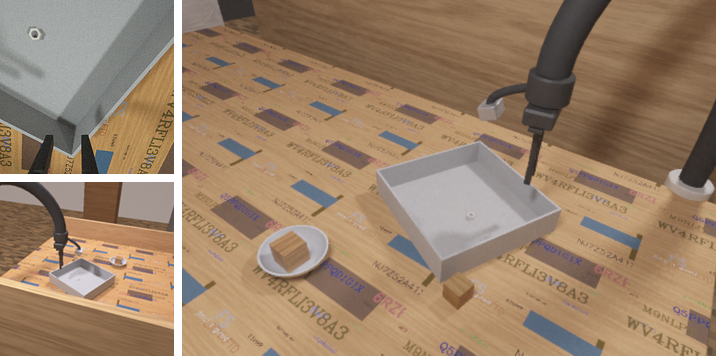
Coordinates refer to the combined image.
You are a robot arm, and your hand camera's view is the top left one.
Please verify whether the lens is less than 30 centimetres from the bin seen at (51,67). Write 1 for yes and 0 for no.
1

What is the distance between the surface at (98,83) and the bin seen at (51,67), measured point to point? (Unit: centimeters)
approximately 6.9 centimetres

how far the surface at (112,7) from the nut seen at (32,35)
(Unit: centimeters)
approximately 10.2 centimetres

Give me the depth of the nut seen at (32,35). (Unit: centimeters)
approximately 16.7 centimetres

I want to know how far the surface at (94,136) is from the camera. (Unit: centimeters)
approximately 23.6 centimetres

